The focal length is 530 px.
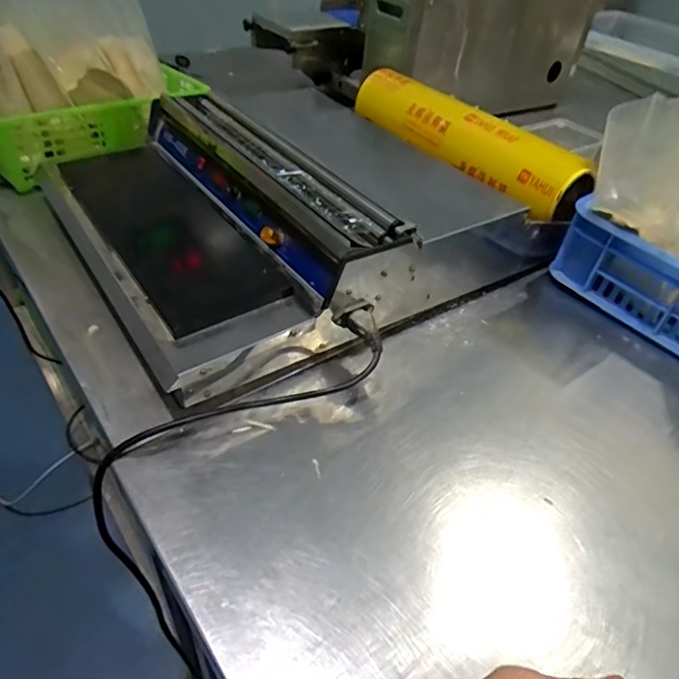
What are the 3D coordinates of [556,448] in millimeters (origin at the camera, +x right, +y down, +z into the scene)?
(202, 102, 491)

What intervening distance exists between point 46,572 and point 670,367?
1.154 meters

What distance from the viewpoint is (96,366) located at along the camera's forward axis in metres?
0.524

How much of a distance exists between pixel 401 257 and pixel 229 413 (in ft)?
0.744

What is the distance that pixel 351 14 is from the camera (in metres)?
1.048

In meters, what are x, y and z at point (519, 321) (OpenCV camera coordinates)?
(0.216, -0.022, 0.633)

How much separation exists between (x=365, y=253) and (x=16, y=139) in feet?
1.647

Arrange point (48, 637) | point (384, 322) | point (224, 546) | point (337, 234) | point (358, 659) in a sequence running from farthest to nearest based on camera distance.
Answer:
1. point (48, 637)
2. point (384, 322)
3. point (337, 234)
4. point (224, 546)
5. point (358, 659)

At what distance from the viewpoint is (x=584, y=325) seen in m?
0.635

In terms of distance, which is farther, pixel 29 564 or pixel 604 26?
pixel 604 26

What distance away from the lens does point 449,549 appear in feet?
1.347

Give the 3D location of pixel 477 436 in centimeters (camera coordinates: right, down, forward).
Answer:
(13.0, 9.1, 49.6)

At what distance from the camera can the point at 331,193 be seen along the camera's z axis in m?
0.585

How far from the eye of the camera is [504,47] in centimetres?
112.4

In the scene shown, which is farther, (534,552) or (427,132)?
(427,132)

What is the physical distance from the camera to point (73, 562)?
1057 millimetres

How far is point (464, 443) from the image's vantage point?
1.607ft

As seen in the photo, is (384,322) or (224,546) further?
(384,322)

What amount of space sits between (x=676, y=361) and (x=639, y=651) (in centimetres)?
35.5

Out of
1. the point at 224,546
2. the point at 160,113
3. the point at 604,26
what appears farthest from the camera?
the point at 604,26

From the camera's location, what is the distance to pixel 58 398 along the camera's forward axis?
116.2 cm

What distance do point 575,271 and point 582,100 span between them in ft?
2.669

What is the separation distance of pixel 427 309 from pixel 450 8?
2.201 feet
